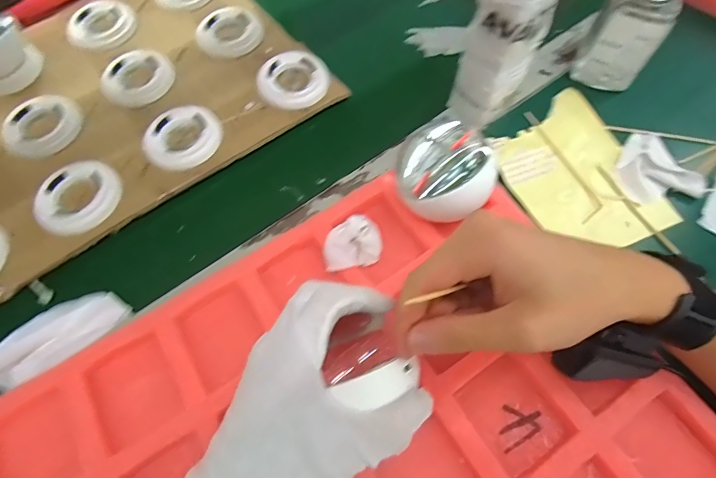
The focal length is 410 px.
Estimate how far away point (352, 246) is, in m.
0.320
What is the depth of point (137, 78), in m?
0.427
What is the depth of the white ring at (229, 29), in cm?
45.6
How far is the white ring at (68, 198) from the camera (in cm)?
37.2
